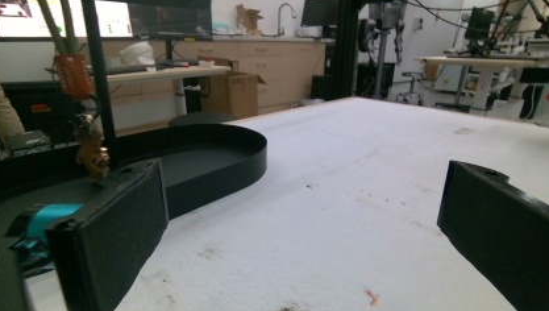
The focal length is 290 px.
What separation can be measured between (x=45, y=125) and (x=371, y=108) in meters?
2.51

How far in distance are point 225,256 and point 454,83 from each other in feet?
14.28

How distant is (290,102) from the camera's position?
340.7 centimetres

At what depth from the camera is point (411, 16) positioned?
3821 millimetres

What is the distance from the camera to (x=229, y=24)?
9.183ft

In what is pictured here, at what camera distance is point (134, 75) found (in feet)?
4.26

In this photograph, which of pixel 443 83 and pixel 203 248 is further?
pixel 443 83

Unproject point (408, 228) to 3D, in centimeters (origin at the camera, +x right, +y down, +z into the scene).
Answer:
(10.6, 5.8, 22.5)

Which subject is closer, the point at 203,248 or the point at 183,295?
the point at 183,295

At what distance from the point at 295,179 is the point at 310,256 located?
0.12m

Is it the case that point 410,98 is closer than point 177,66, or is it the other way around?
point 177,66

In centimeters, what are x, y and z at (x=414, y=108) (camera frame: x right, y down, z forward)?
(31.3, -10.5, 63.9)

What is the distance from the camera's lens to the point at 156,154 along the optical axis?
1.176ft

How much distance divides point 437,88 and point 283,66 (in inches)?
87.90

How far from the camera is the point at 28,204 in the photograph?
25.3 cm

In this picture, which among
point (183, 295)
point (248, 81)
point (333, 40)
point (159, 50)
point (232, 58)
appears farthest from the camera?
point (333, 40)

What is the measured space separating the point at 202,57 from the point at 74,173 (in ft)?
7.19

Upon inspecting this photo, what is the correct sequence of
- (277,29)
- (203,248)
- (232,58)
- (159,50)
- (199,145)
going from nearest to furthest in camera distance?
(203,248)
(199,145)
(159,50)
(232,58)
(277,29)

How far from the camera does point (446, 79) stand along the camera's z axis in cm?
375.2

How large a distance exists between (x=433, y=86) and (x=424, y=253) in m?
4.35

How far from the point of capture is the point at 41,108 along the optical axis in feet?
6.99

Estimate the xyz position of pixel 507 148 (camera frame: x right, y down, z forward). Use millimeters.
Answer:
(332, -10, 405)

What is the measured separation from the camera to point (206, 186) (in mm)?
249
